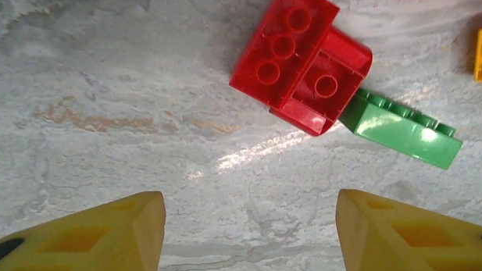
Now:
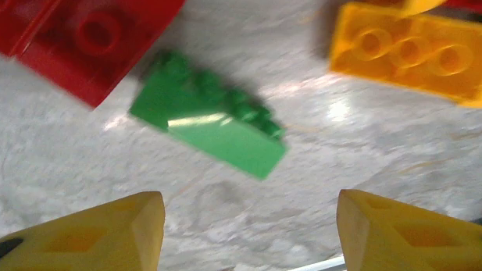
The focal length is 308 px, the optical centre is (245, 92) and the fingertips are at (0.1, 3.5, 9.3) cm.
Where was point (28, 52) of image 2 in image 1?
[288, 104]
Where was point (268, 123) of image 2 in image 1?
[441, 126]
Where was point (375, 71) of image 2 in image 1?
out of view
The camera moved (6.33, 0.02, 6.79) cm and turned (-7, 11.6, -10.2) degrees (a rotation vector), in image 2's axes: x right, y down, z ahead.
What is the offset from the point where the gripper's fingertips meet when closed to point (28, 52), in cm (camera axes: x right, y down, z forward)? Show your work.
Same point in image 1: (288, 104)
Lens distortion: small
Corrected for the turn = (288, 104) rotated by (7, -11.6, 10.2) degrees = (226, 68)
Disparity in x = 226 - 28 = 198 px
Pixels from centre = 226 - 245 = -19 px
Depth = (focal length * move right - pixels from centre * move ahead) / disparity = (308 * 6.33 - (-19) * 6.79) / 198 = (1949.64 - (-129.01)) / 198 = 2078.65 / 198 = 10.5 cm
Right of the camera = (x - centre x) * depth / focal length = (28 - 245) * 10.5 / 308 = -7.4 cm
Down from the camera = (y - centre y) * depth / focal length = (52 - 92) * 10.5 / 308 = -1.4 cm
Offset = (right, down, depth) - fingertips = (-7.4, -1.4, 10.5) - (0.1, 3.5, 9.3) = (-7.5, -4.9, 1.2) cm
Between the fingers? no
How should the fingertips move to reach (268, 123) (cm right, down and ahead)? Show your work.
Same point in image 1: (441, 126)
Lens distortion: small
Corrected for the turn = (441, 126) rotated by (7, -11.6, 10.2) degrees = (356, 112)
Disparity in x = 356 - 268 = 88 px
Pixels from centre = 356 - 245 = 111 px
Depth = (focal length * move right - pixels from centre * move ahead) / disparity = (308 * 6.33 - 111 * 6.79) / 88 = (1949.64 - 753.69) / 88 = 1195.95 / 88 = 13.6 cm
Right of the camera = (x - centre x) * depth / focal length = (268 - 245) * 13.6 / 308 = 1.0 cm
Down from the camera = (y - centre y) * depth / focal length = (123 - 92) * 13.6 / 308 = 1.4 cm
Offset = (right, down, depth) - fingertips = (1.0, 1.4, 13.6) - (0.1, 3.5, 9.3) = (0.9, -2.1, 4.3) cm
Between the fingers? no
